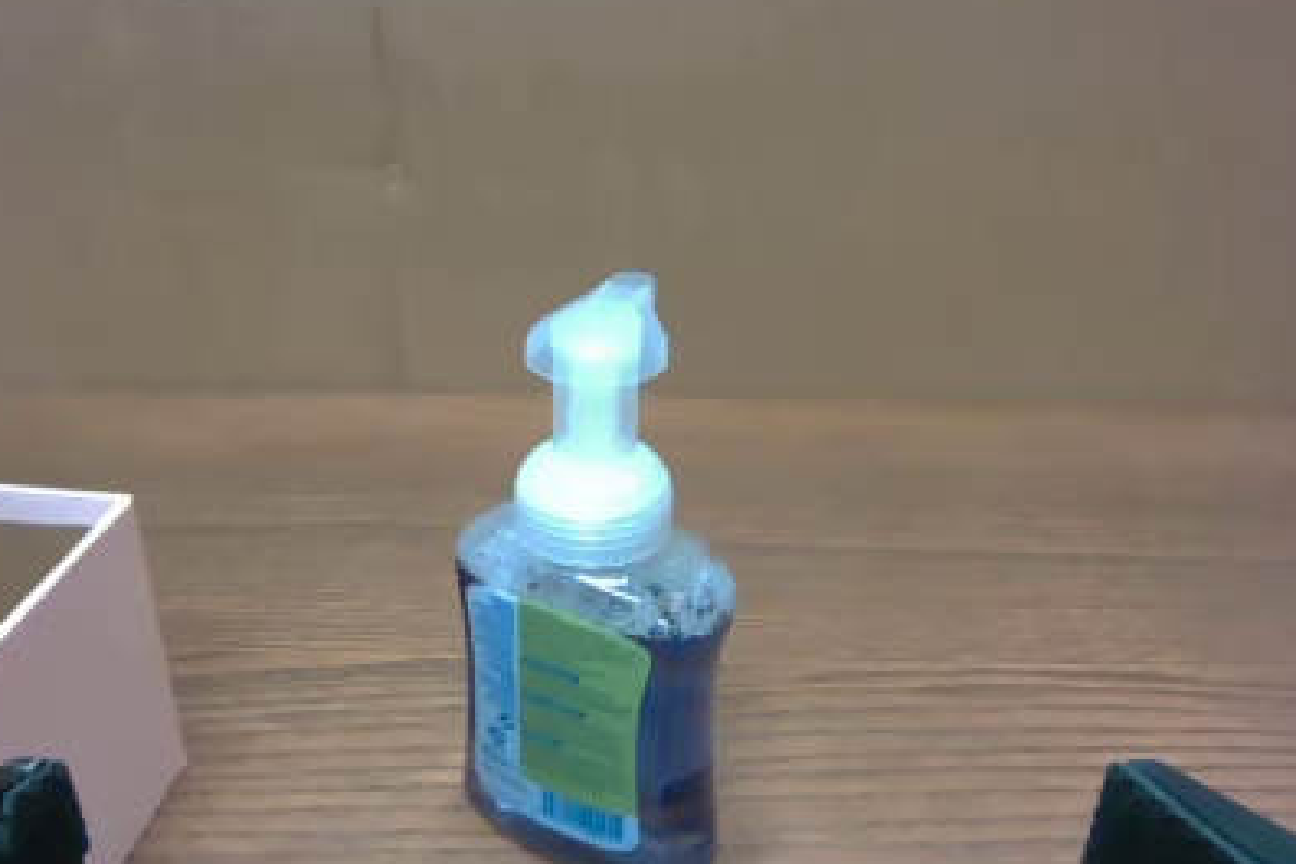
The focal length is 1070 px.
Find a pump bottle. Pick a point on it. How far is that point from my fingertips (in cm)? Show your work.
Where the fingertips would meet: pixel (567, 824), depth ≈ 9.5 cm
Pump bottle: pixel (597, 620), depth ≈ 27.5 cm
Ahead = object depth - fingertip depth = 27.5 - 9.5 = 18.0 cm
Right of the fingertips ≈ 0.7 cm
Down from the fingertips ≈ 1.3 cm
Distance = √(ahead² + right² + down²) = √(18.0² + 0.7² + 1.3²) = 18.1 cm
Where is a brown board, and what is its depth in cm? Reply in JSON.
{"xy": [1009, 116], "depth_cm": 55.9}
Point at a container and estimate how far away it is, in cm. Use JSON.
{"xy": [24, 666], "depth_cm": 26.1}
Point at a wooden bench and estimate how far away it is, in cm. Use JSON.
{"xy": [1009, 705], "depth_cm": 38.7}
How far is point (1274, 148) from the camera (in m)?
0.56
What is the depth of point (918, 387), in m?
0.63
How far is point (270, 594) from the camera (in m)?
0.45
